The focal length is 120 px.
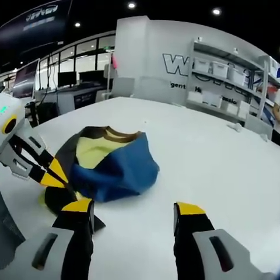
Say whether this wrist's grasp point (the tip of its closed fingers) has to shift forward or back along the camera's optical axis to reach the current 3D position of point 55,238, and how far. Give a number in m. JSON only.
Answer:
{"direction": "back", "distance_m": 0.087}

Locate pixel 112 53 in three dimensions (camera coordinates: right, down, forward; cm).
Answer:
(-55.9, -194.7, 223.7)

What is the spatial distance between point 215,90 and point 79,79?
156.20 inches

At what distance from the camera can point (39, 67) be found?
3801mm

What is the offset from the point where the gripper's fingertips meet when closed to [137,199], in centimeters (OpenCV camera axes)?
(-0.4, 5.1, 9.2)

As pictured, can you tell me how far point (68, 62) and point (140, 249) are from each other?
531.1cm

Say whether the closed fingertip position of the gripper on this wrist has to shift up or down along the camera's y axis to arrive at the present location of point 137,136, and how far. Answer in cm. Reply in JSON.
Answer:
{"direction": "up", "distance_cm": 7.3}

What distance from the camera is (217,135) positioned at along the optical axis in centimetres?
55.5

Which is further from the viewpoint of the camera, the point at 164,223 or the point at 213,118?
the point at 213,118

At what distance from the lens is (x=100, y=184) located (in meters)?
0.185

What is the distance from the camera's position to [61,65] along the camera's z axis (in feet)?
11.717

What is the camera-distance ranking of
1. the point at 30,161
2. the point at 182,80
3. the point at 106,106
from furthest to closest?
the point at 182,80, the point at 106,106, the point at 30,161

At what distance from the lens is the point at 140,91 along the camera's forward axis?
1.523m

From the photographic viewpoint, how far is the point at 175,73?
2.337 meters

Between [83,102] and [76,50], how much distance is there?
2979 millimetres

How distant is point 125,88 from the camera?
2414 millimetres

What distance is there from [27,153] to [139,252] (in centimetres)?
42.5

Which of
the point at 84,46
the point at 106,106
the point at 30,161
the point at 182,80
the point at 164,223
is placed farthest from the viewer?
the point at 84,46

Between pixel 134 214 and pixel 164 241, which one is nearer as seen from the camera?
pixel 164 241

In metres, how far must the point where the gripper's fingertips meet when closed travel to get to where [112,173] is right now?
0.081

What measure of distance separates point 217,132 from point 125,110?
1.829 ft

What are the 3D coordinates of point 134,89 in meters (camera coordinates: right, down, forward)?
(-0.087, -1.031, 2.378)

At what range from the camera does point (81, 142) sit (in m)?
0.313

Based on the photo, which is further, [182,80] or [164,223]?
[182,80]

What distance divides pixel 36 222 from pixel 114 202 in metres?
0.162

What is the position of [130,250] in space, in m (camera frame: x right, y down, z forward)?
(-0.011, 0.161, 0.128)

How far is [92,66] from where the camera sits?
129.27 inches
